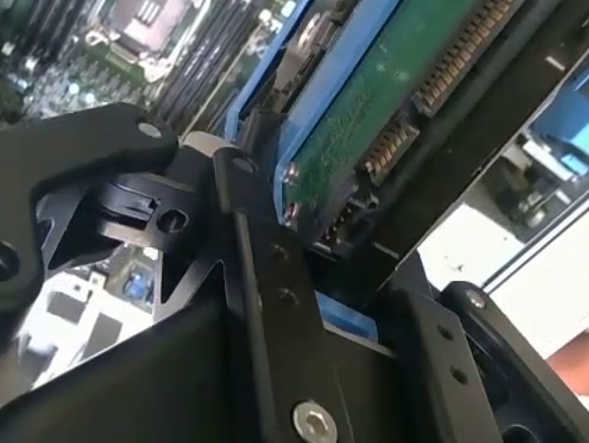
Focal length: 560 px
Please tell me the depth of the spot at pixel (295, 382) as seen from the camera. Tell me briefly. From the lens, the spot at pixel (295, 382) is about 7.2 cm away.
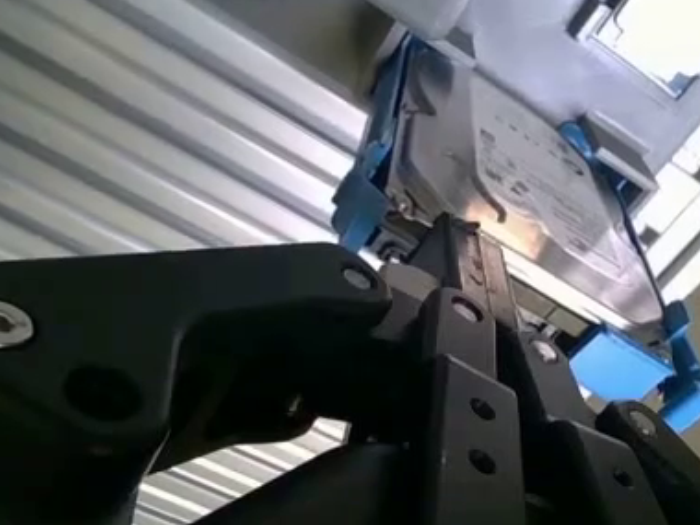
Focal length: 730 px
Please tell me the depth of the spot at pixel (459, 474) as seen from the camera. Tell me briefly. From the lens, the spot at pixel (459, 474) is about 7.9 cm away.
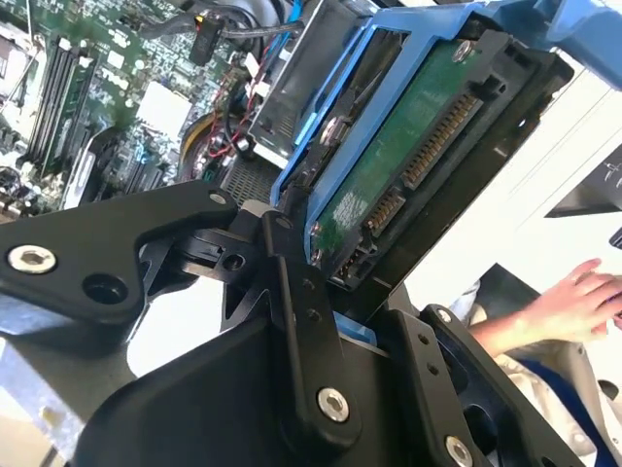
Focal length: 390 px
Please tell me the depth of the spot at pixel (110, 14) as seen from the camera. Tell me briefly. From the lens, the spot at pixel (110, 14) is about 36.9 cm away.
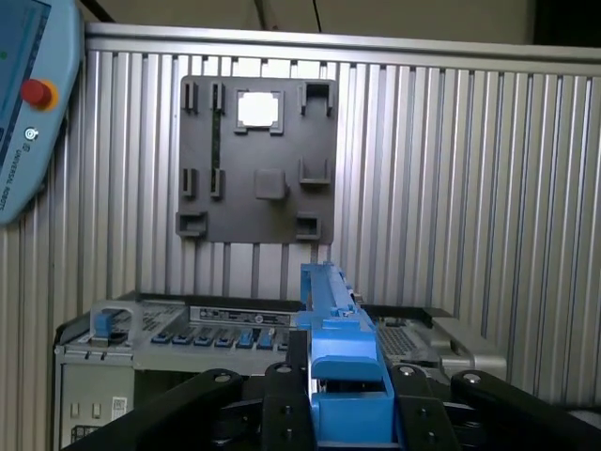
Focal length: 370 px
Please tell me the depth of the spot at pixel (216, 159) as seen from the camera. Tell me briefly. From the lens, the spot at pixel (216, 159) is about 48.2 cm away.
